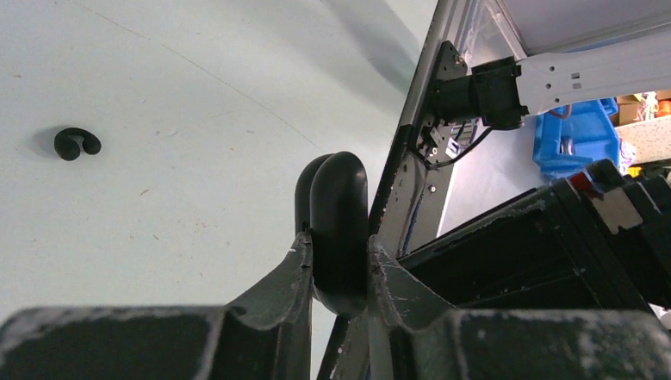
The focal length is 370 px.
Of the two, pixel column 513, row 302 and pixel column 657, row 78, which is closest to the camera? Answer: pixel column 513, row 302
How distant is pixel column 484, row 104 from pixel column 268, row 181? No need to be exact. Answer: 12 inches
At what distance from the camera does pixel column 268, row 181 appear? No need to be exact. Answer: 15 inches
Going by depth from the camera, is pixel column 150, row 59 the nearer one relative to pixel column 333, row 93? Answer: yes
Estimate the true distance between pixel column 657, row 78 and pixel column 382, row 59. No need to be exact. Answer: 11 inches
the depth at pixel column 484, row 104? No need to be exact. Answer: 18 inches
